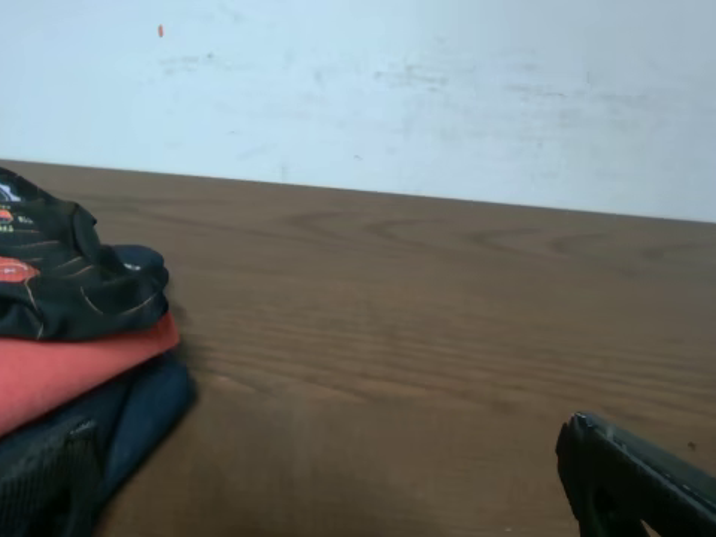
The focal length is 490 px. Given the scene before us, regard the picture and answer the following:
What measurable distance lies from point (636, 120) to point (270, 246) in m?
0.45

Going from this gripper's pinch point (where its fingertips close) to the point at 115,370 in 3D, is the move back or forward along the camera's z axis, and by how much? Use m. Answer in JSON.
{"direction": "forward", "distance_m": 0.142}

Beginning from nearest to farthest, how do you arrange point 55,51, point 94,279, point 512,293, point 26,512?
point 26,512 < point 94,279 < point 512,293 < point 55,51

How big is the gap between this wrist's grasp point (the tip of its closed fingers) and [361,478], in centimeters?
20.0

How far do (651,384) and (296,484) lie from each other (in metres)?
0.28

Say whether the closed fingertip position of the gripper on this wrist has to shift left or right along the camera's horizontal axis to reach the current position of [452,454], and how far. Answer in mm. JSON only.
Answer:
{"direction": "right", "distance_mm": 63}

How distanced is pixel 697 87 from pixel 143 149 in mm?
646

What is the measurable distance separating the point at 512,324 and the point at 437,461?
0.535 feet

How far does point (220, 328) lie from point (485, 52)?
0.41 m

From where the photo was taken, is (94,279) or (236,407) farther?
(236,407)

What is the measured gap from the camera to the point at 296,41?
52.2 centimetres

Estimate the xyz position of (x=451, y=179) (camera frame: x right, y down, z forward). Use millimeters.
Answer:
(115, -110, 607)

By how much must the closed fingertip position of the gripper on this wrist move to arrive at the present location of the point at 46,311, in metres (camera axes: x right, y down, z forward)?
(-0.127, -0.016, 0.105)

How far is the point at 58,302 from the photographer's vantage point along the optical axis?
0.20 m

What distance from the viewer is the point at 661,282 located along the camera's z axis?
50.6cm

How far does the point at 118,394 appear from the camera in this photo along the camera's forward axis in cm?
24.3

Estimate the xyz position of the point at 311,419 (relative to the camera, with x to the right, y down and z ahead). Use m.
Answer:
(-0.030, 0.096, 0.306)

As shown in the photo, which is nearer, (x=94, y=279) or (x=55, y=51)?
(x=94, y=279)

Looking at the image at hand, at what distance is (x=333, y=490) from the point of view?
26.7 cm

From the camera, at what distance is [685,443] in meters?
0.33

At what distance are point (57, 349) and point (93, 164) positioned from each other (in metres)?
0.46

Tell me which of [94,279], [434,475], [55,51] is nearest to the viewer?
[94,279]

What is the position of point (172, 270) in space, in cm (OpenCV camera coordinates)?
(-16.6, 0.2, 42.5)

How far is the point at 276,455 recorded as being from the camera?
0.28m

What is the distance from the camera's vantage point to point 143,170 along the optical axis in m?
0.60

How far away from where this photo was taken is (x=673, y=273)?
52.4 centimetres

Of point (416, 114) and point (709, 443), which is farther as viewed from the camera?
point (416, 114)
